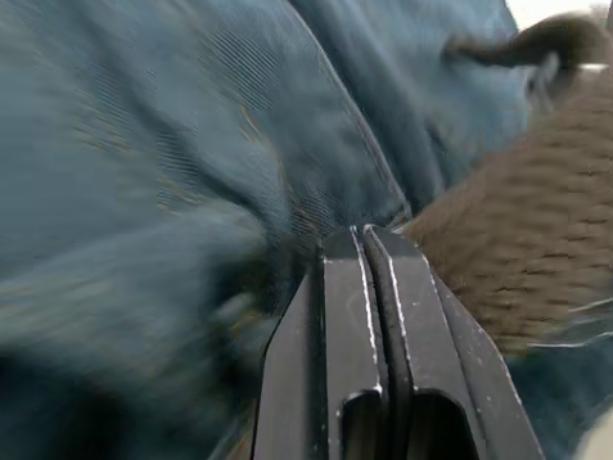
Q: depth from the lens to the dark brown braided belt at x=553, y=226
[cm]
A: 8.9 cm
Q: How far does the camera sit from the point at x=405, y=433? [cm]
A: 6.2 cm
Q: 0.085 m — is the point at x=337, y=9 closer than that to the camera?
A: No
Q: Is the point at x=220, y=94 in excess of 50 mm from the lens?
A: Yes
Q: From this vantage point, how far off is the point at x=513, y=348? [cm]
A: 9.0 cm
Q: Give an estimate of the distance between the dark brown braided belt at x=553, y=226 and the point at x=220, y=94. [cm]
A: 8.0 cm
